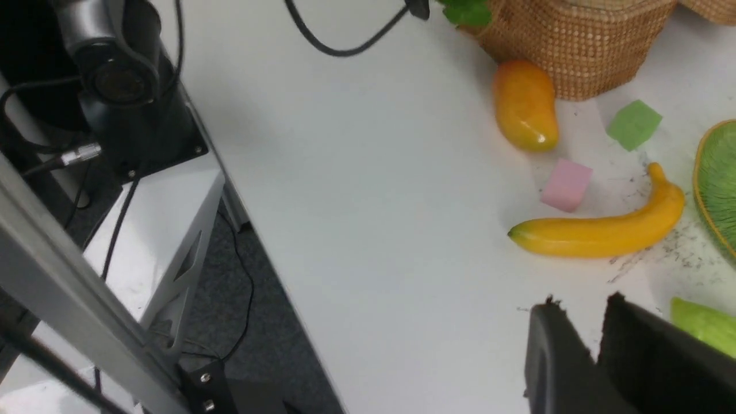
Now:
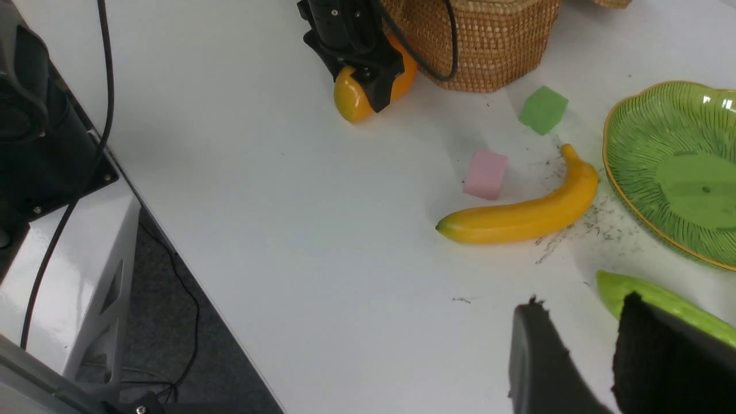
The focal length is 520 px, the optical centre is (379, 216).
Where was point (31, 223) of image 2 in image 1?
[123, 186]
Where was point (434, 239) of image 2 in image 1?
[506, 247]
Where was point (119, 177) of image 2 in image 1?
[209, 150]
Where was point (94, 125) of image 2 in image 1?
[189, 98]
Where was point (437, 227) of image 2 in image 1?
[509, 234]
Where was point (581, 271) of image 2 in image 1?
[659, 296]
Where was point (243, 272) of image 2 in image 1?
[314, 256]
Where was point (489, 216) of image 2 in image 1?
[566, 228]
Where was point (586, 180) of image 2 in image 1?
[672, 202]
